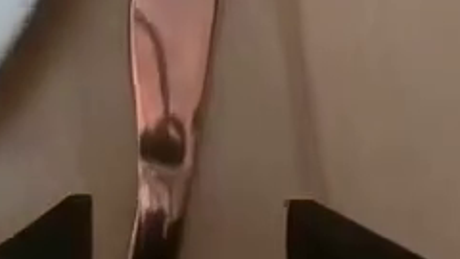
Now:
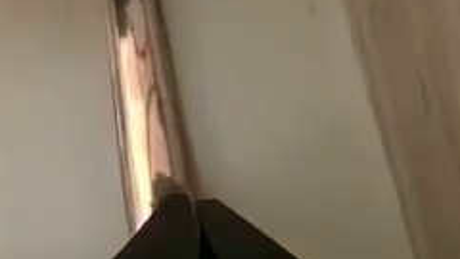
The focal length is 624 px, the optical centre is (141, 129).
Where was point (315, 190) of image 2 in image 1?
out of view
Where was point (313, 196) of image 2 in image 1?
out of view
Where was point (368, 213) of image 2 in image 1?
out of view
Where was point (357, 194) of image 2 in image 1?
out of view
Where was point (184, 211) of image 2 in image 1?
on the gripper
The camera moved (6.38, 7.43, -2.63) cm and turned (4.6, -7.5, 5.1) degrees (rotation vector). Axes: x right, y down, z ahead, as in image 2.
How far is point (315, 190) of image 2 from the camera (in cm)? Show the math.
Match in image 1: out of view, so can't triangulate
Depth by eye ≈ 13.8 cm
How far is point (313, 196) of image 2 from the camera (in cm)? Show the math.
Match in image 1: out of view, so can't triangulate
Depth by eye ≈ 13.8 cm
